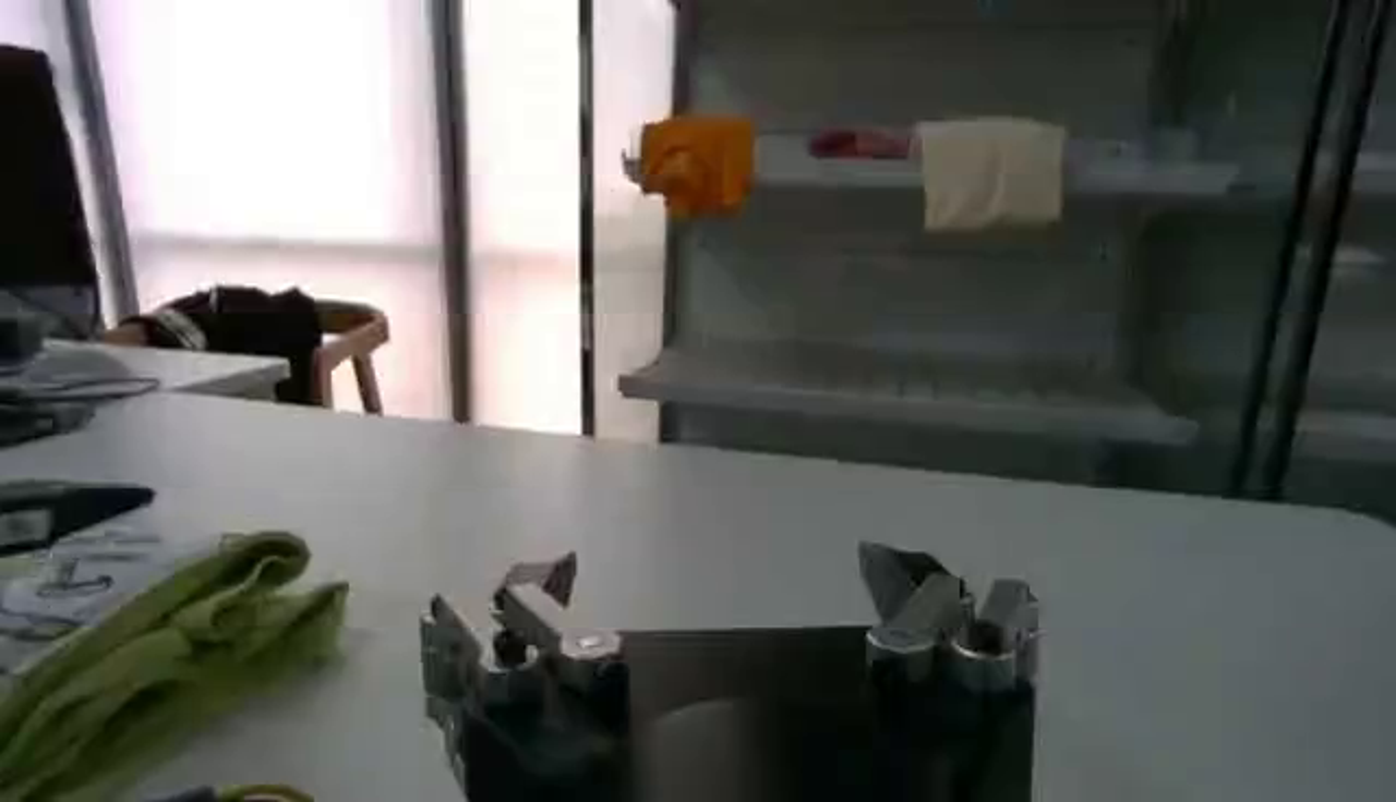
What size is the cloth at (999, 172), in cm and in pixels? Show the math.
Actual span ≈ 19.3 cm
Edges: (924, 178), (1063, 168)
Apparent span = √((1063 - 924)² + (178 - 168)²) = 139 px
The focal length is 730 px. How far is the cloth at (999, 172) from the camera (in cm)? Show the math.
Distance = focal length × actual span / apparent span = 730 × 19.3 / 139 = 101.4 cm
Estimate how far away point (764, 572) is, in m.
0.439
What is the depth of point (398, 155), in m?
1.960
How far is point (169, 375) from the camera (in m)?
0.902
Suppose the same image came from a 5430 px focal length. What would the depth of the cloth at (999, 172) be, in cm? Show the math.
Distance = focal length × actual span / apparent span = 5430 × 19.3 / 139 = 753.9 cm
